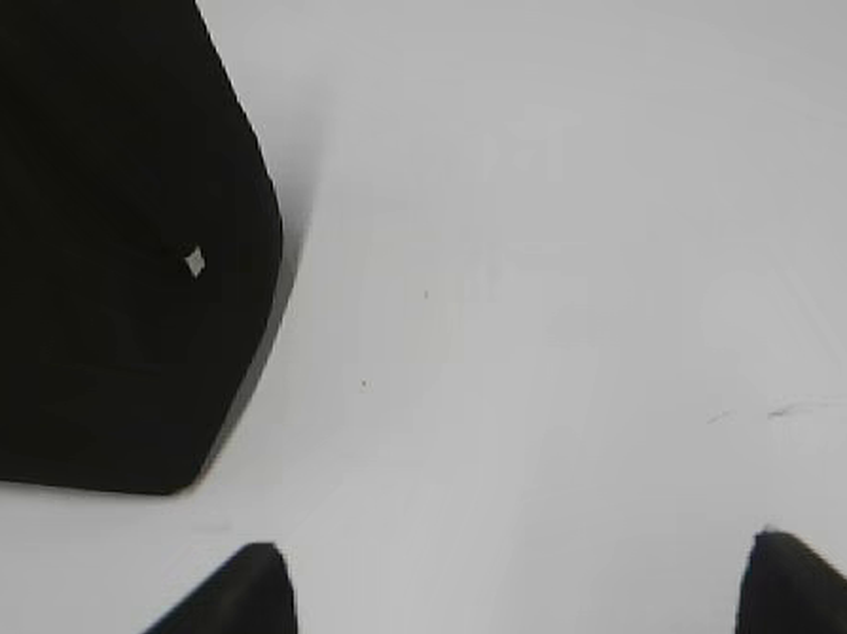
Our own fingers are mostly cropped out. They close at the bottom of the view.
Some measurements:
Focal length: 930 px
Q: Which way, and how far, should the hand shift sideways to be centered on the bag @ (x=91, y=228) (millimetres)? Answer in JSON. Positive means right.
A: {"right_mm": -142}
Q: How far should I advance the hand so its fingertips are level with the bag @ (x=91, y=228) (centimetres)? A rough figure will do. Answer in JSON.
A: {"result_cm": 22}
